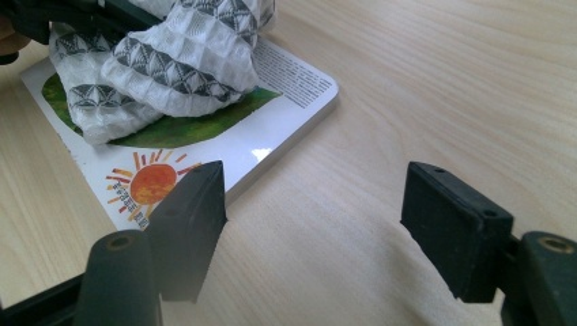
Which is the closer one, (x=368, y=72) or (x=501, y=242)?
(x=501, y=242)

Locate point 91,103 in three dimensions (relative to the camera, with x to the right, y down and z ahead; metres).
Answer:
(-0.097, -0.030, 0.146)

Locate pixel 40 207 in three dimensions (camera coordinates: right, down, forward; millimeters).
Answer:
(-133, 23, 157)

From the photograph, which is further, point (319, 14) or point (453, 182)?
point (319, 14)

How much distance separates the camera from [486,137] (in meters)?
0.139

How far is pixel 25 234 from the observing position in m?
0.150

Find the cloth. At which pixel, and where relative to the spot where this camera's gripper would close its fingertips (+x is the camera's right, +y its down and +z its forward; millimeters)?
(184,61), offset (-53, -52, 15)

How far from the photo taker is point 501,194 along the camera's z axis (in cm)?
12.4

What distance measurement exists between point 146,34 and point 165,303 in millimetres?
115

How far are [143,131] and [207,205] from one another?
99mm

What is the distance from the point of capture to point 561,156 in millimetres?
129

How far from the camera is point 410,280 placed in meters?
0.113

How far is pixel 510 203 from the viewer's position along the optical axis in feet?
0.399

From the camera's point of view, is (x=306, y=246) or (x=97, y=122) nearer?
(x=306, y=246)

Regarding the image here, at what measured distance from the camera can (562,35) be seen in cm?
16.3

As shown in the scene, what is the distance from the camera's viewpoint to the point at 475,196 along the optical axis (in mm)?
73

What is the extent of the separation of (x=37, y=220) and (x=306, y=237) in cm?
14.1

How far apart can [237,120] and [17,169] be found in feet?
0.458
